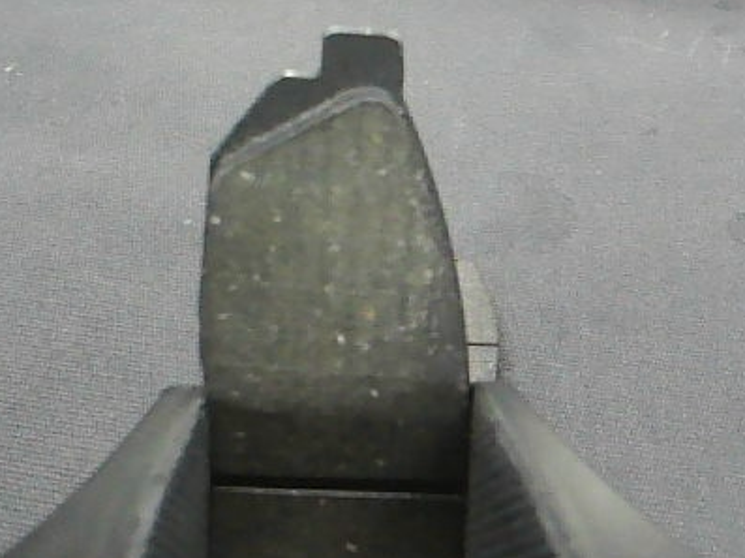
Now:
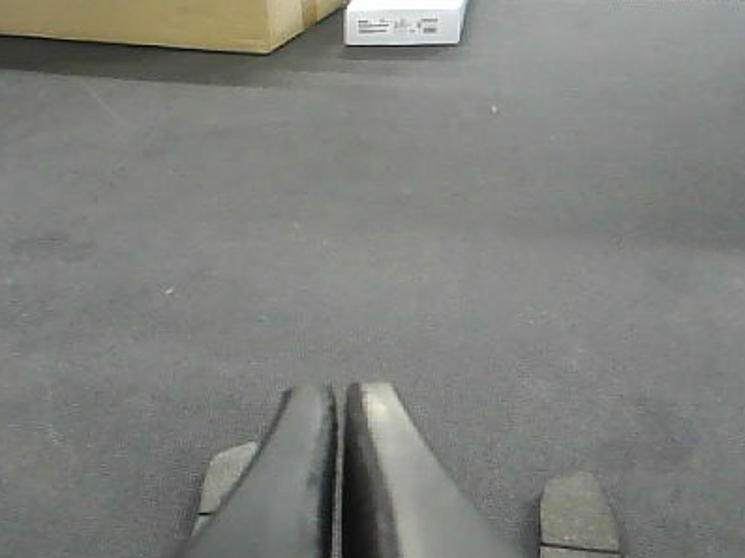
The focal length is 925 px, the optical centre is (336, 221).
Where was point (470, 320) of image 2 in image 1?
hidden
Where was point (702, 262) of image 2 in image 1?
[588, 17]
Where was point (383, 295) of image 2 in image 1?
[253, 68]
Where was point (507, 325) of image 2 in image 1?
hidden
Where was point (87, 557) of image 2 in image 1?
out of view
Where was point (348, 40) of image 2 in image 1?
out of view
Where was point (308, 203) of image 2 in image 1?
out of view
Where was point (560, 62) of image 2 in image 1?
out of view
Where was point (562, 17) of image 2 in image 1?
out of view
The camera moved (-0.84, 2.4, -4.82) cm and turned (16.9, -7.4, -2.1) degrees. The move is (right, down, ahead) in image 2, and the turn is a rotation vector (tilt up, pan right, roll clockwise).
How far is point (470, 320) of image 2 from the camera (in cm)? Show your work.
Match in image 1: hidden, so can't triangulate
Depth: about 57.8 cm
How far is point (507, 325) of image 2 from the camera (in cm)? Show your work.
Match in image 1: hidden, so can't triangulate
Depth: about 56.9 cm
